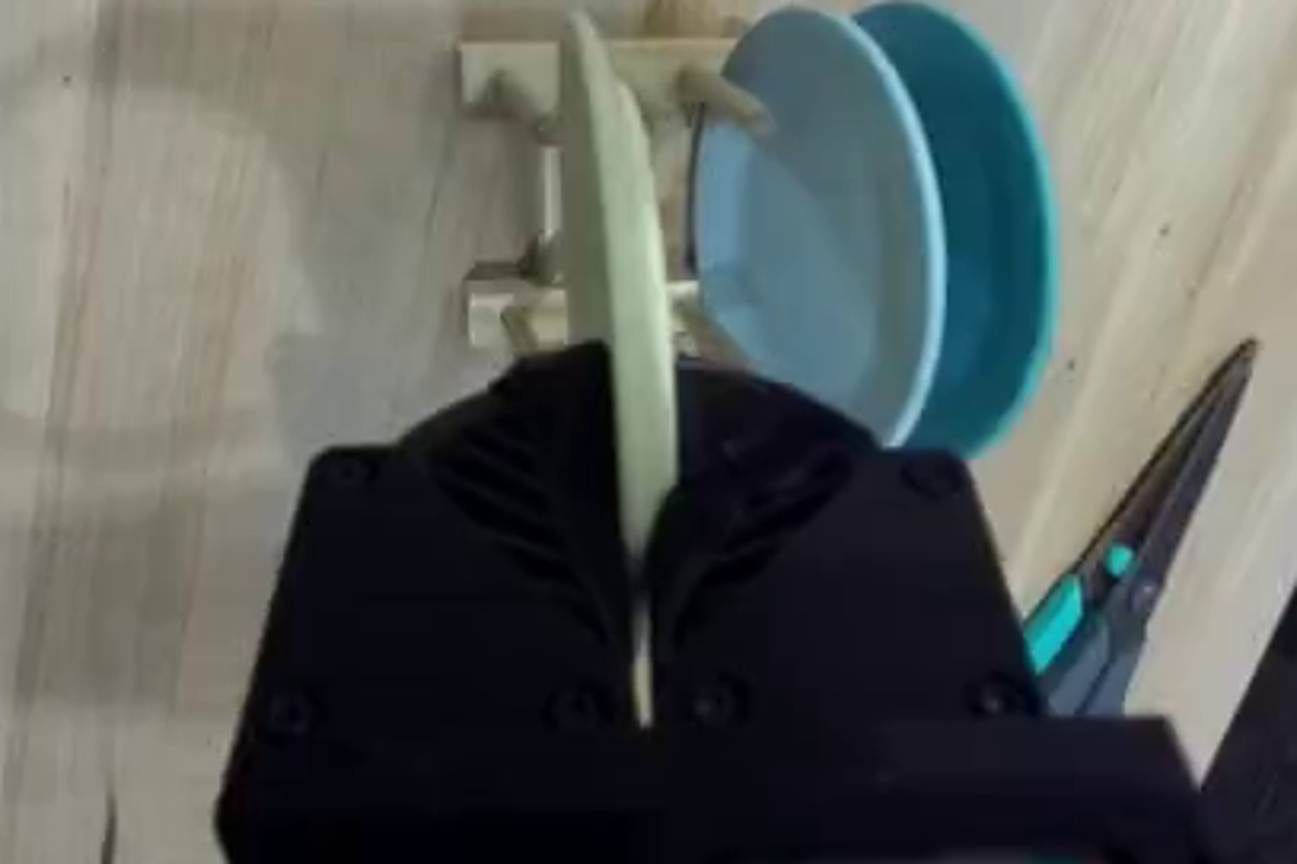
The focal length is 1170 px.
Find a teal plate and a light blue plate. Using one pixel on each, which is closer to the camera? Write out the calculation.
Teal plate: pixel (995, 224), depth ≈ 24.5 cm
Light blue plate: pixel (823, 224), depth ≈ 27.3 cm
Comparison: 24.5 < 27.3
Answer: teal plate
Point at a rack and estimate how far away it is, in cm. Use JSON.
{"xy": [508, 78], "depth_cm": 30.3}
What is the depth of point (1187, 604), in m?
0.448
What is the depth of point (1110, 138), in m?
0.371
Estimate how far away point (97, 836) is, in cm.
37.0
